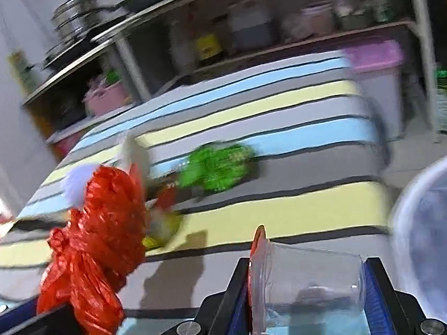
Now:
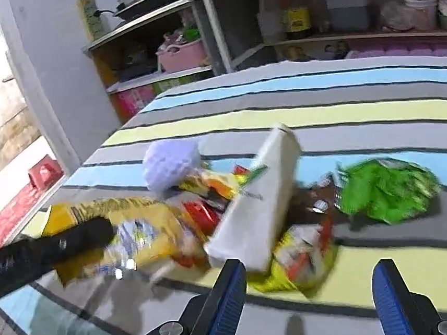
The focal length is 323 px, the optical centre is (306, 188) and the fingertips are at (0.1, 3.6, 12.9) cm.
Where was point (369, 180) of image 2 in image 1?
[199, 161]
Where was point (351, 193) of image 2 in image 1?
[184, 173]
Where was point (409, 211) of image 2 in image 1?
[234, 178]
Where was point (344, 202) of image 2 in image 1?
[180, 181]
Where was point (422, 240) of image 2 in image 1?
[244, 197]
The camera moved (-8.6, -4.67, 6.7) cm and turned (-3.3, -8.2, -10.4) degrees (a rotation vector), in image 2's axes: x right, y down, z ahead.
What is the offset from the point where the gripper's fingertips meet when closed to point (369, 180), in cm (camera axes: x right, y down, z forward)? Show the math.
Same point in image 1: (199, 161)
Lens distortion: small
With the camera's turn undone = (199, 161) rotated by (3.3, 8.2, 10.4) degrees = (255, 129)
Parallax in x = 255 - 369 = -114 px
Pixels from centre = 255 - 306 = -51 px
Depth = (focal length * move right - pixels from centre * move ahead) / parallax = (323 * (-8.6) - (-51) * 6.7) / (-114) = (-2777.8 - (-341.7)) / (-114) = -2436.1 / (-114) = 21.4 cm
Right of the camera = (x - centre x) * depth / focal length = (369 - 306) * 21.4 / 323 = 4.2 cm
Down from the camera = (y - centre y) * depth / focal length = (180 - 188) * 21.4 / 323 = -0.5 cm
From the fingertips = (right, down, depth) - fingertips = (4.2, -0.5, 21.4) - (0.1, 3.6, 12.9) = (4.1, -4.1, 8.5) cm
Between the fingers? no
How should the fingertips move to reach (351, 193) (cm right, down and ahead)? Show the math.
Same point in image 1: (184, 173)
Lens distortion: too large to triangulate
Depth ~ 20.4 cm
Right of the camera = (x - centre x) * depth / focal length = (351 - 306) * 20.4 / 323 = 2.8 cm
Down from the camera = (y - centre y) * depth / focal length = (193 - 188) * 20.4 / 323 = 0.3 cm
From the fingertips = (right, down, depth) - fingertips = (2.8, 0.3, 20.4) - (0.1, 3.6, 12.9) = (2.7, -3.3, 7.5) cm
Between the fingers? no
